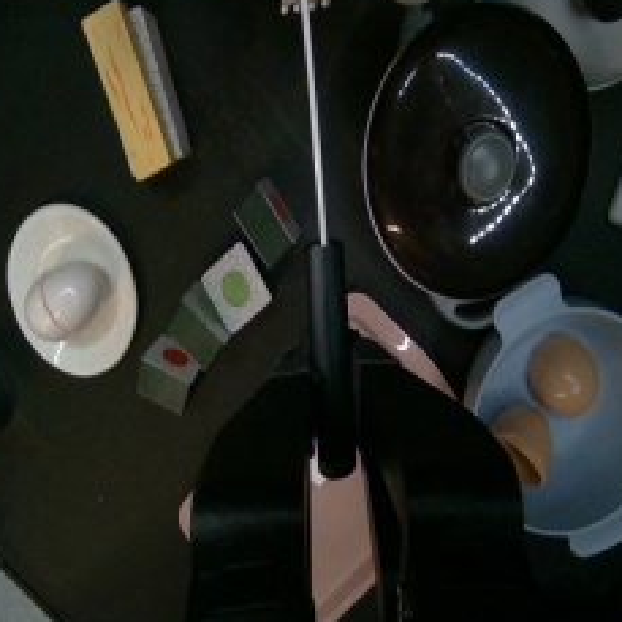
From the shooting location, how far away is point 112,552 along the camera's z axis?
375 millimetres

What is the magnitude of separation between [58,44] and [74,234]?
0.098 meters

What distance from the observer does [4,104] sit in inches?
11.96

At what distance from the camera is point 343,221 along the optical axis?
0.295 m

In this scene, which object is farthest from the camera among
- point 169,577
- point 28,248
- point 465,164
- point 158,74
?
point 169,577

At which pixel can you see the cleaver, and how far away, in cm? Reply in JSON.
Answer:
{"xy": [324, 286], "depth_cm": 11.3}

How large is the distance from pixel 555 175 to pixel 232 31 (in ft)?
0.673

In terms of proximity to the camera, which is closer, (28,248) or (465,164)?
(465,164)

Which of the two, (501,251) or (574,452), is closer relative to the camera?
(501,251)

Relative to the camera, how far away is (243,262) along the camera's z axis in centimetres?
28.7

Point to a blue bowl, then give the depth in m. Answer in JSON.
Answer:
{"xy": [601, 463], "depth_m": 0.291}

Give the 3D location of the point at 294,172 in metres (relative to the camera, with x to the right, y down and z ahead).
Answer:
(-0.011, -0.071, 0.291)

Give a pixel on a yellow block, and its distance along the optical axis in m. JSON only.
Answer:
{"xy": [131, 82], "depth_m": 0.256}

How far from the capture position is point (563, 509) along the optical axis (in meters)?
0.292

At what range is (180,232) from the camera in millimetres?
308

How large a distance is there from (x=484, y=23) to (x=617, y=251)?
0.539ft

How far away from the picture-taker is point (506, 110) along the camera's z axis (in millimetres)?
209

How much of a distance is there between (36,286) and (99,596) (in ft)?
0.759

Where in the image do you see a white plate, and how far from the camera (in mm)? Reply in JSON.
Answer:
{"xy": [17, 245], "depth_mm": 315}

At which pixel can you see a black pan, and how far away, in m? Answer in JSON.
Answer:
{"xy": [479, 137], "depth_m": 0.201}

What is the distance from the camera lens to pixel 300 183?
293 mm

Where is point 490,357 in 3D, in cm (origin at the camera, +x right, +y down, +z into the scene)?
(11.1, 2.2, 26.5)
